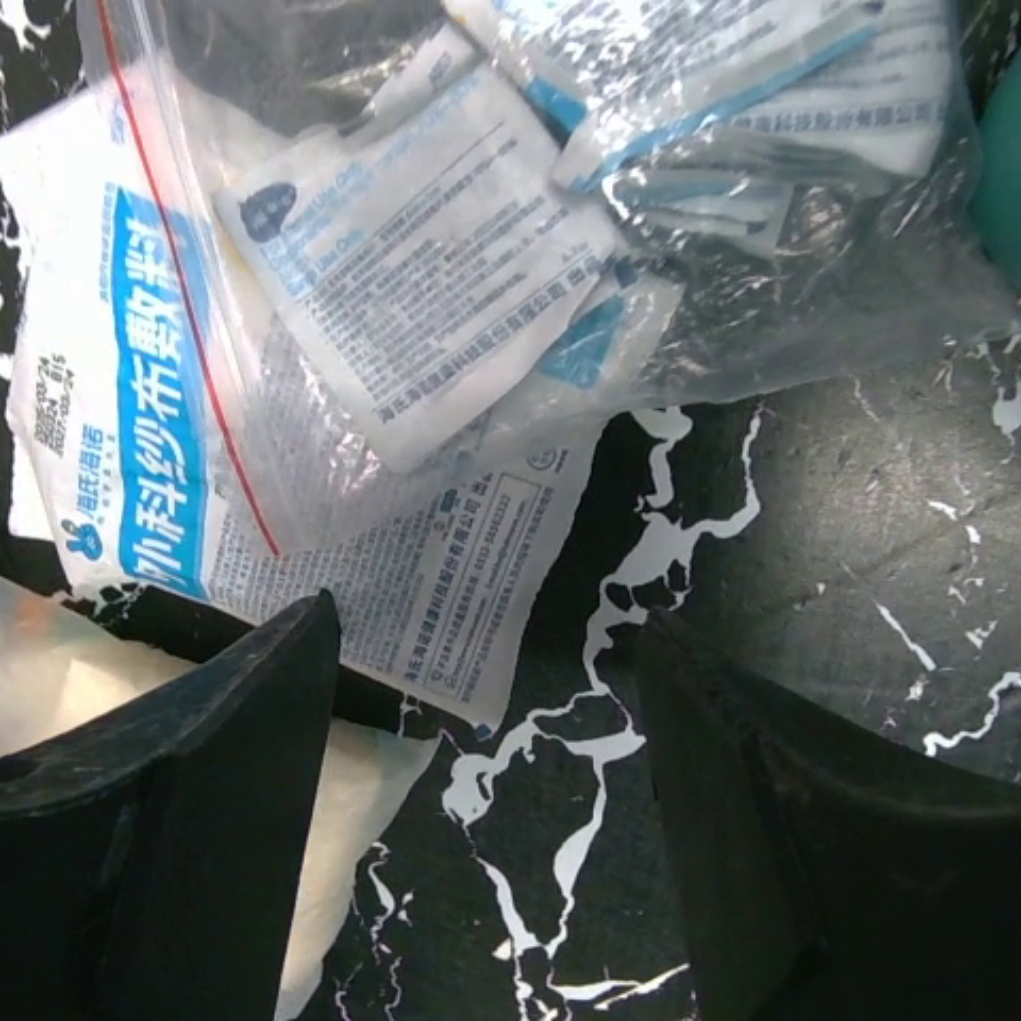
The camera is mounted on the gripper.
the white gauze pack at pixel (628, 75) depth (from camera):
10.7 cm
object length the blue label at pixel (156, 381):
6.9 cm
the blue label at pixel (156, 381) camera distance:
13.9 cm
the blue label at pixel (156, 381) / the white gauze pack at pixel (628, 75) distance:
8.7 cm
